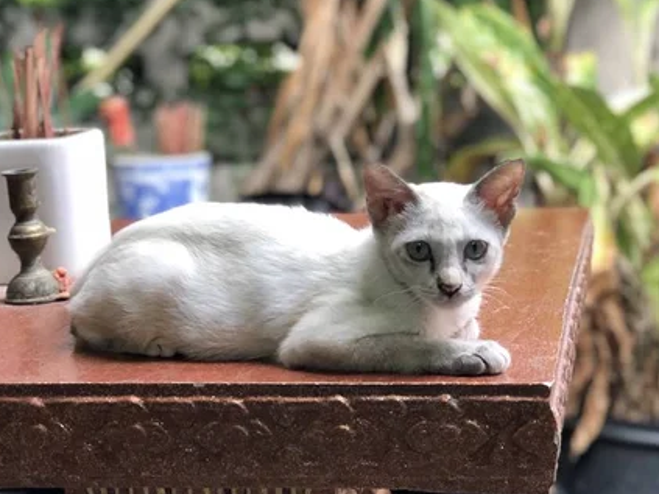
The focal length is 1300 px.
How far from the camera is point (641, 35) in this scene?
9.32 feet

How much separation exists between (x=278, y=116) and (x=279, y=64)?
1.04 feet

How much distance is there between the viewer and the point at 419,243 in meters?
1.11

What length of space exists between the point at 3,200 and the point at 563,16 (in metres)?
1.75

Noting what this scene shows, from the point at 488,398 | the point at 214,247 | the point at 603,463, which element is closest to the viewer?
the point at 488,398

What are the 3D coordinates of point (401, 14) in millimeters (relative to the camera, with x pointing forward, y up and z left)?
(2991, 534, -165)

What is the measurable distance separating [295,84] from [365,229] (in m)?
1.77

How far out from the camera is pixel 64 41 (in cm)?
339

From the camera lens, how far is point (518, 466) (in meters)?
1.02

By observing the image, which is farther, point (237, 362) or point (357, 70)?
point (357, 70)

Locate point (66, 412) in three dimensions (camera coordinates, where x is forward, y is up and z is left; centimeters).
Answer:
(107, -14, 22)

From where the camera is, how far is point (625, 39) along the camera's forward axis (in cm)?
306

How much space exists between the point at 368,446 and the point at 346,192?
1.96m

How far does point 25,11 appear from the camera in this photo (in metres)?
3.39

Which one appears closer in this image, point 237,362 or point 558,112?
point 237,362

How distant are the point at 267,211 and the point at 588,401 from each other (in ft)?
4.53

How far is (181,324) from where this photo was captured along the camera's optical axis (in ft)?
3.79

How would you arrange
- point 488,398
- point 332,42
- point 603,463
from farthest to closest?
point 332,42 → point 603,463 → point 488,398

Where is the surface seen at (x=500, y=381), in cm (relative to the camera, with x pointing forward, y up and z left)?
(103, -11, -14)

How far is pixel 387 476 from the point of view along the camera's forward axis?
1.04 metres

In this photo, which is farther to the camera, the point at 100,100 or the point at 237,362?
the point at 100,100

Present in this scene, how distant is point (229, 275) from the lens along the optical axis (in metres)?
1.17

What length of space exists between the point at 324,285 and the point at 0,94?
7.25ft
